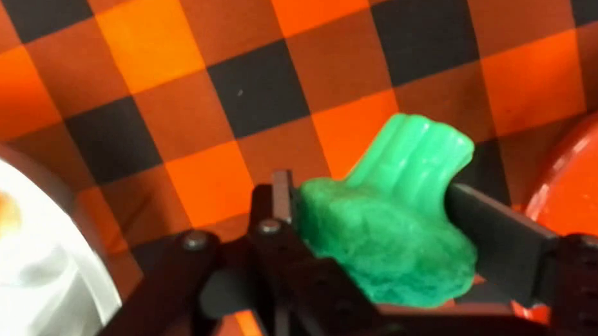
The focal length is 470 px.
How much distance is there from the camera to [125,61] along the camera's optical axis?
9.02 inches

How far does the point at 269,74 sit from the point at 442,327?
0.158 metres

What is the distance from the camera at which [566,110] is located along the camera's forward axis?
22.7 cm

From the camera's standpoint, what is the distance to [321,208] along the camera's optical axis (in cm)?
14.2

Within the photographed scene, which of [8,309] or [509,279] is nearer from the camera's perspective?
[509,279]

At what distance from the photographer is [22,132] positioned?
24.6cm

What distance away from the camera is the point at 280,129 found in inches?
9.37

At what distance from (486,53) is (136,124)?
0.572ft

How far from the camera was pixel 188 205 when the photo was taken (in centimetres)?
25.8

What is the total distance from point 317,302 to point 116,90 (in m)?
0.184

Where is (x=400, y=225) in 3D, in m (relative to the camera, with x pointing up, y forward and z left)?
(-0.016, 0.136, -0.029)

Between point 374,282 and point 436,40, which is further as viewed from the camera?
point 436,40

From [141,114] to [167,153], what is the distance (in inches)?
0.96

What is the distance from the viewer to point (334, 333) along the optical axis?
0.085 meters

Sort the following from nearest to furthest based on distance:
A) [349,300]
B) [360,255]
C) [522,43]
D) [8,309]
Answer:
[349,300] → [360,255] → [522,43] → [8,309]

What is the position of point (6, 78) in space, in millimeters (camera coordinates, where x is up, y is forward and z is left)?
(46, 235, 151)

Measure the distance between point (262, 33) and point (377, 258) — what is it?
13.0 centimetres

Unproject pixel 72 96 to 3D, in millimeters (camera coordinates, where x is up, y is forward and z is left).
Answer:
(37, 237, 117)

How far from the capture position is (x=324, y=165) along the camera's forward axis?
0.801 ft

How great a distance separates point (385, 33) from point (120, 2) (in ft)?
0.412

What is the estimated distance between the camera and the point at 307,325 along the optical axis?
9.2cm

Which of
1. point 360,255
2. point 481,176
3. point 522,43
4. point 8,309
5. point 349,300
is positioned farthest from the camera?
point 8,309

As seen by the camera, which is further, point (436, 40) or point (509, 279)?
point (436, 40)
